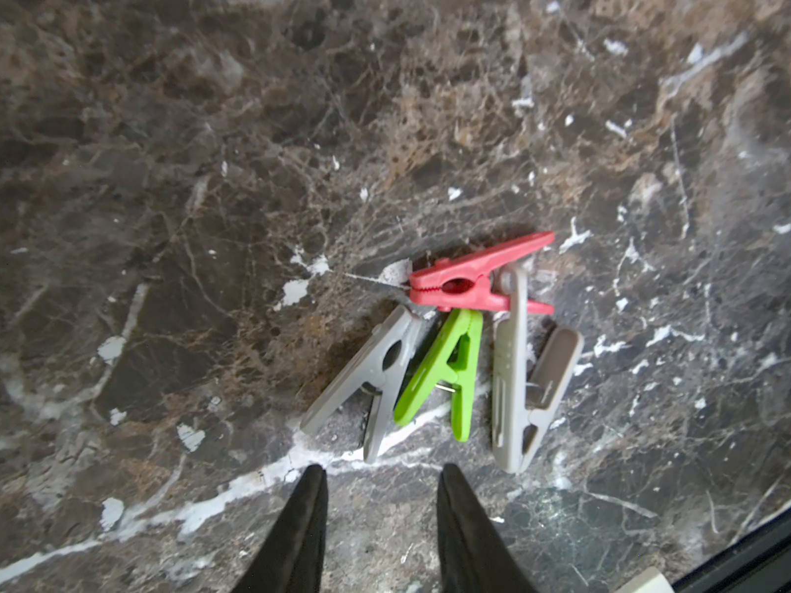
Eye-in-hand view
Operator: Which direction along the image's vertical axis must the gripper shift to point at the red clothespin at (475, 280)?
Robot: Up
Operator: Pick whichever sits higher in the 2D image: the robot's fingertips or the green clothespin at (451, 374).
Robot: The green clothespin at (451, 374)
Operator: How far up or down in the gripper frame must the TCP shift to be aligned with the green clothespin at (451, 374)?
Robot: Up: 0.3 inches
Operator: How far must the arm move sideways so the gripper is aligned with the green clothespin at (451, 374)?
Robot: Right: 1.0 inches
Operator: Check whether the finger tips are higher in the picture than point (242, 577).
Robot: Yes
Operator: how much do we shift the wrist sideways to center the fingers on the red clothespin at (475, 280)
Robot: Right: 1.3 inches
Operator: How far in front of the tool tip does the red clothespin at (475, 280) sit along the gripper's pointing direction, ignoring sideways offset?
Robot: 1.7 inches
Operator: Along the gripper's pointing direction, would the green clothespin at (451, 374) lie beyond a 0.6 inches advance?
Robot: Yes
